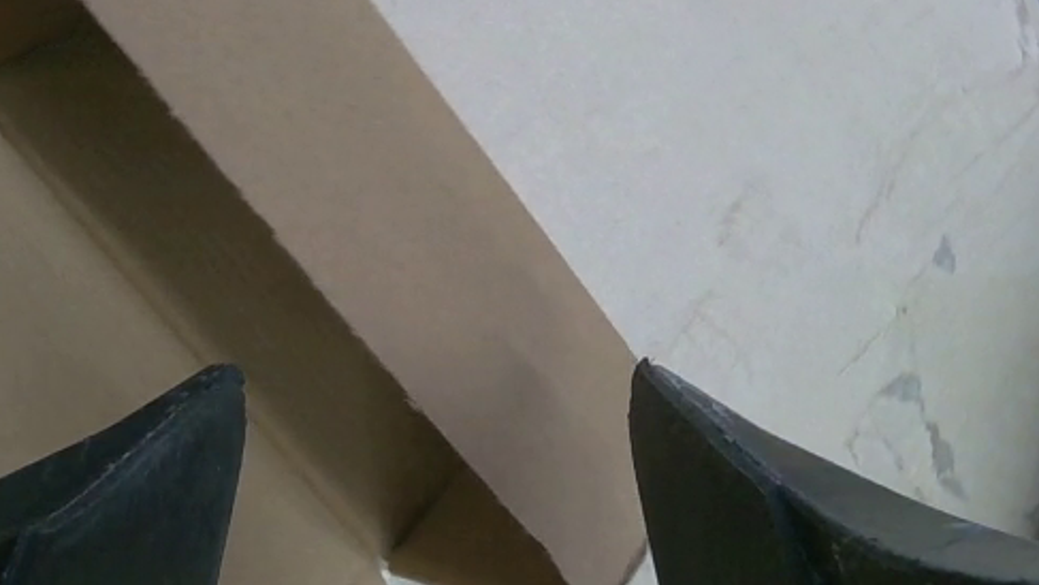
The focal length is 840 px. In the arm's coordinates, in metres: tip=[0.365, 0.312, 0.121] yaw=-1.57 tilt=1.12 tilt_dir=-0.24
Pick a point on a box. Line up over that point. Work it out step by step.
Box: at (184, 163)
Where the gripper would land: (415, 381)
Error right in the image ≈ -0.031 m
Error up in the image ≈ 0.065 m
Image right, in the arm's axes = (cos(yaw), sin(yaw)) = (cos(-1.57), sin(-1.57)) = (0.001, -1.000)
Image up, in the arm's axes = (-sin(yaw), cos(yaw)) = (1.000, 0.001)
Move = error right * image right + error up * image up = -0.031 * (0.001, -1.000) + 0.065 * (1.000, 0.001) = (0.065, 0.031) m
Goal = tip + move = (0.365, 0.312) + (0.065, 0.031) = (0.430, 0.343) m
Distance to move = sqrt(0.065^2 + 0.031^2) = 0.072 m
Already lined up (within 0.02 m)? 0.072 >= 0.02, so no
